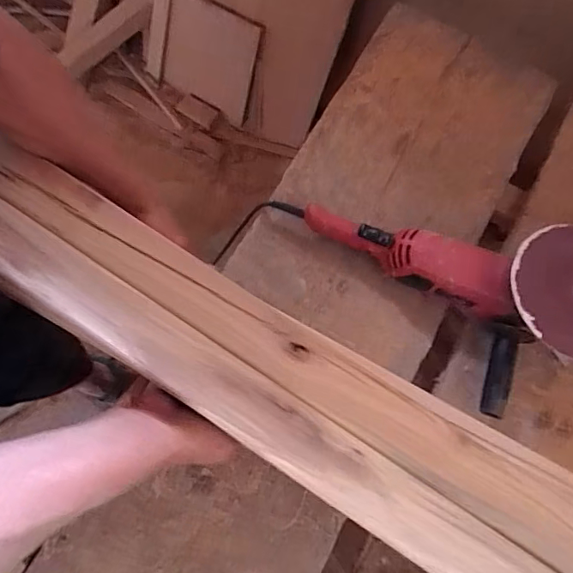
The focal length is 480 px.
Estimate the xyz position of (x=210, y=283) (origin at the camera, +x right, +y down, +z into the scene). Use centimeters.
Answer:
(-7.5, -0.4, 47.2)

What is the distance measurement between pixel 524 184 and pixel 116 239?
70.0 centimetres

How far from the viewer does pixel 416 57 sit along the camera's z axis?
0.893 metres

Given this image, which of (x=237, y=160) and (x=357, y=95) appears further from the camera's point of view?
(x=237, y=160)

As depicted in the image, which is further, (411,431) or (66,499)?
(411,431)

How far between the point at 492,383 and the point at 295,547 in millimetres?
333

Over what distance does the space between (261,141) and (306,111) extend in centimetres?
18.0

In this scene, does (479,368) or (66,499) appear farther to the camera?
(479,368)

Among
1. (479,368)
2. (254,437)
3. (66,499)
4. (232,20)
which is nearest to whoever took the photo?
(66,499)

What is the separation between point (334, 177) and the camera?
78.6 cm

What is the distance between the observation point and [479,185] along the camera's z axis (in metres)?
0.824

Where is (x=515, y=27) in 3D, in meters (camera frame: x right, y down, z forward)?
(0.641, -0.727, 1.324)

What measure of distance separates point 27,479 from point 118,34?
157.5 cm

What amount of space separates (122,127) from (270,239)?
3.552ft

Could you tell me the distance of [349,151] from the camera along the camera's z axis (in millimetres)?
797

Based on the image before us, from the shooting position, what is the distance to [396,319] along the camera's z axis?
0.742 metres

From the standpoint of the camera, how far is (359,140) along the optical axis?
803 mm

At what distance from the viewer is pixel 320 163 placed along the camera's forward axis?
79.2 centimetres

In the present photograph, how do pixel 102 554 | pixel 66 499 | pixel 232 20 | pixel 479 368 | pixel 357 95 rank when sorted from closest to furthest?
1. pixel 66 499
2. pixel 102 554
3. pixel 479 368
4. pixel 357 95
5. pixel 232 20

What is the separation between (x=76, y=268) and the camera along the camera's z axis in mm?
453

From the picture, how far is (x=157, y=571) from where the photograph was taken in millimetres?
631

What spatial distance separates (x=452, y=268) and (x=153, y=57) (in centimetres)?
130.9

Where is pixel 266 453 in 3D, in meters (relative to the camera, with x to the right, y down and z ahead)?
(-0.019, 0.146, 0.444)
